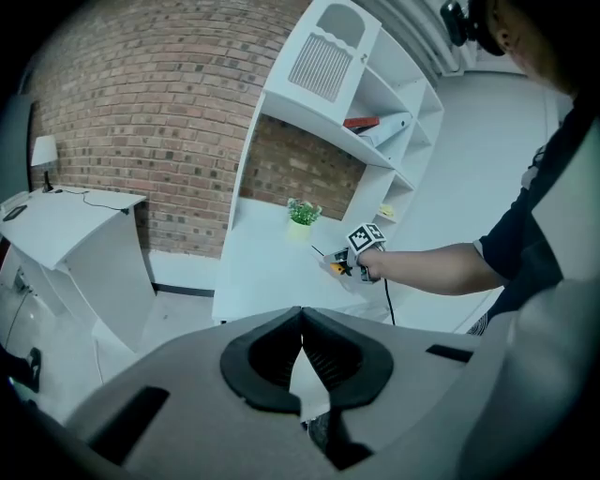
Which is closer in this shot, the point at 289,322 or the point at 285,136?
the point at 289,322

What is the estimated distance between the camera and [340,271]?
460mm

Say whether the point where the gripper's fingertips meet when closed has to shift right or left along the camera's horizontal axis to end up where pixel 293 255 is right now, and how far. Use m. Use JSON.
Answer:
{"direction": "left", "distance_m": 0.034}

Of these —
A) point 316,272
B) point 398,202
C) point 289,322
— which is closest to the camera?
point 289,322

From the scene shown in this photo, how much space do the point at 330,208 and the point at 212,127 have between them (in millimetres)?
875

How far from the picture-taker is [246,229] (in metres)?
0.586

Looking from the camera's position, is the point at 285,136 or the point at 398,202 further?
the point at 398,202

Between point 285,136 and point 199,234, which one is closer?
point 285,136

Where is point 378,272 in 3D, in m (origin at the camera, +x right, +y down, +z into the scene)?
(0.198, 0.090, 0.328)

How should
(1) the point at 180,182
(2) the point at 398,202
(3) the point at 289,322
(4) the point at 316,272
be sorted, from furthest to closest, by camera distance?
1. (2) the point at 398,202
2. (1) the point at 180,182
3. (4) the point at 316,272
4. (3) the point at 289,322

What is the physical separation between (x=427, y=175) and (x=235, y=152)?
4.545 feet

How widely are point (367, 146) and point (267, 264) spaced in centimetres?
63.7

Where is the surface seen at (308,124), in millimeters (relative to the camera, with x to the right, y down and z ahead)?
(37, -501, 527)

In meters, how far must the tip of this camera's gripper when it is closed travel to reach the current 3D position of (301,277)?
0.345

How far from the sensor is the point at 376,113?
630 millimetres

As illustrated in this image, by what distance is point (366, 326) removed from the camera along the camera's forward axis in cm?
6.4

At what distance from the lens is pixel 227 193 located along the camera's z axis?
724mm

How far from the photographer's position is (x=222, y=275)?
335 millimetres

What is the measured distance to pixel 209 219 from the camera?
758mm

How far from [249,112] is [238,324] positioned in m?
0.855

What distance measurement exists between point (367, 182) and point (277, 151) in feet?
1.875

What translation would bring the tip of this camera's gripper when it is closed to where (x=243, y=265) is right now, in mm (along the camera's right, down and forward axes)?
(-176, 31, 285)

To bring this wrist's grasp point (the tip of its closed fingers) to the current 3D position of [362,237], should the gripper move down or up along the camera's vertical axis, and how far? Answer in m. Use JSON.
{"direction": "up", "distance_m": 0.052}

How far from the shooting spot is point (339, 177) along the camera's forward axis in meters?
0.895

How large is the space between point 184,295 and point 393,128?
5.595ft

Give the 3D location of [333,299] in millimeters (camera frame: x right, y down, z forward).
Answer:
(99, 189, 402)

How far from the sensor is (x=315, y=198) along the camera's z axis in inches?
36.19
